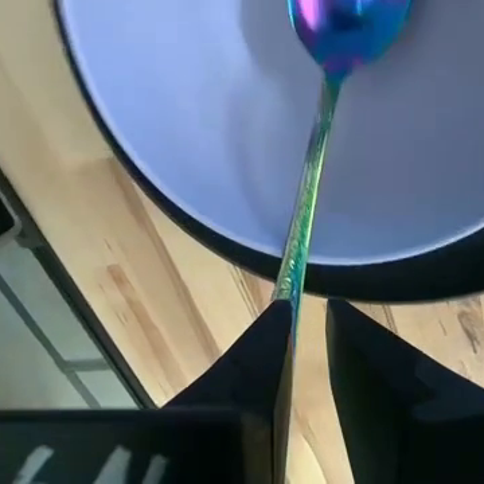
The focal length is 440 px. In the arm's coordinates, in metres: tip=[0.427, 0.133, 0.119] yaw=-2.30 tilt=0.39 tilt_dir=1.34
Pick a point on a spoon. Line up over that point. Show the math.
Spoon: pixel (348, 28)
Going straight down, the gripper lands at: (349, 234)
Error right in the image ≈ -0.015 m
Error up in the image ≈ 0.058 m
Image right, in the arm's axes = (cos(yaw), sin(yaw)) = (cos(-2.30), sin(-2.30)) = (-0.666, -0.746)
Image up, in the arm's axes = (-sin(yaw), cos(yaw)) = (0.746, -0.666)
Move = error right × image right + error up × image up = -0.015 × (-0.666, -0.746) + 0.058 × (0.746, -0.666) = (0.053, -0.027) m
New position = tip + move = (0.427, 0.133) + (0.053, -0.027) = (0.480, 0.106) m
Length of the move = √(0.053² + (-0.027)²) = 0.059 m
Already lined up (within 0.02 m)? 0.059 ≥ 0.02, so no
